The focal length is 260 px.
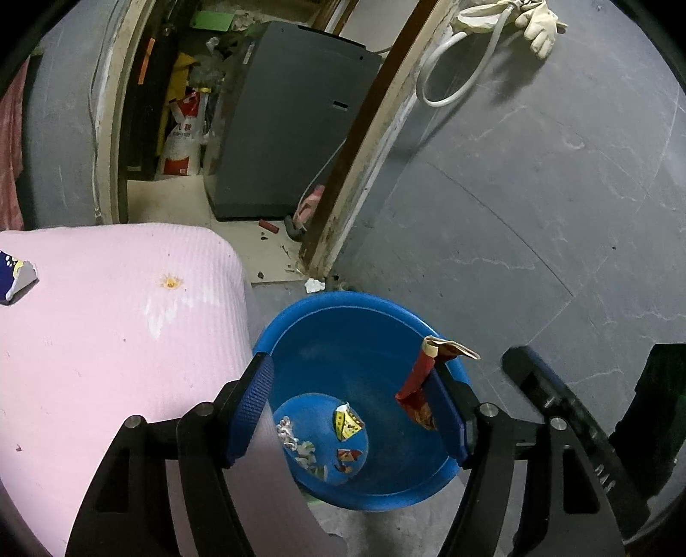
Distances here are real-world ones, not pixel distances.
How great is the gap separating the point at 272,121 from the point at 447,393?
1011 millimetres

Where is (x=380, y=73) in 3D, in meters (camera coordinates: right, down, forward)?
(0.109, -0.649, 0.590)

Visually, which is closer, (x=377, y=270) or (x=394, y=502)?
(x=394, y=502)

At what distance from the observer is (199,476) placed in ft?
0.15

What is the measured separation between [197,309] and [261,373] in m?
0.08

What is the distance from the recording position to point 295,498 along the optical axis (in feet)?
0.33

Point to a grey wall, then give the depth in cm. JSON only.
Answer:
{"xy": [536, 180], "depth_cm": 43.3}

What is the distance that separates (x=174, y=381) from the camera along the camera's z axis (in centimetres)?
10.9

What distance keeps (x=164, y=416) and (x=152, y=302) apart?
0.07 m

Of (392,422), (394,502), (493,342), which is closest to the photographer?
(394,502)

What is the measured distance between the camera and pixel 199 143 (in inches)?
44.55

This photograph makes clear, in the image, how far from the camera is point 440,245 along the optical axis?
2.225ft

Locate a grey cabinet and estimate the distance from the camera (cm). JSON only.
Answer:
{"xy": [291, 129], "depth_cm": 85.5}

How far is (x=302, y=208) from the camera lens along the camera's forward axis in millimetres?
1116

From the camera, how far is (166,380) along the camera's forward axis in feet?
0.35

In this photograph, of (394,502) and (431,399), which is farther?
(394,502)

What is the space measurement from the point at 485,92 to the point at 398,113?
260 mm

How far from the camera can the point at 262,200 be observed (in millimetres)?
1051

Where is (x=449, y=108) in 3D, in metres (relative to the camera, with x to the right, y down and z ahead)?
(0.300, -0.521, 0.582)
